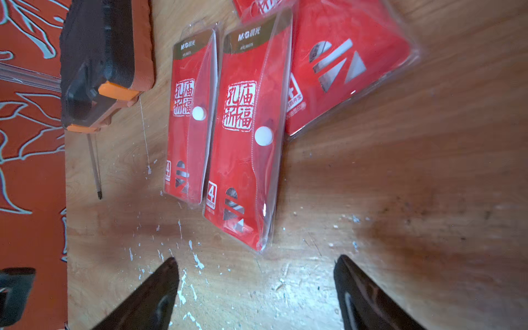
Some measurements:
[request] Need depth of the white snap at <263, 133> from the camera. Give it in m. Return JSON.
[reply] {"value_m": 0.135}
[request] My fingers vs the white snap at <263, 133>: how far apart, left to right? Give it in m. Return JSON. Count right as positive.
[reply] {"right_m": 0.002}
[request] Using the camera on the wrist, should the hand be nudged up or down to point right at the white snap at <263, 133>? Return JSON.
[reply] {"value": "up"}
